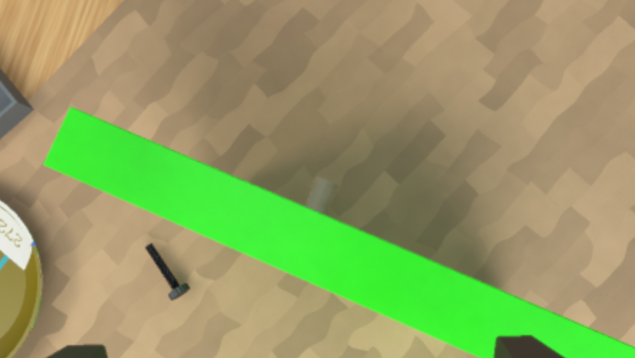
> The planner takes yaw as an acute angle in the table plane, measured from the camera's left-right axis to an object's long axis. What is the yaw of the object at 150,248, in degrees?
55
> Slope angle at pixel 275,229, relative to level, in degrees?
0
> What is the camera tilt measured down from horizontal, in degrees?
79
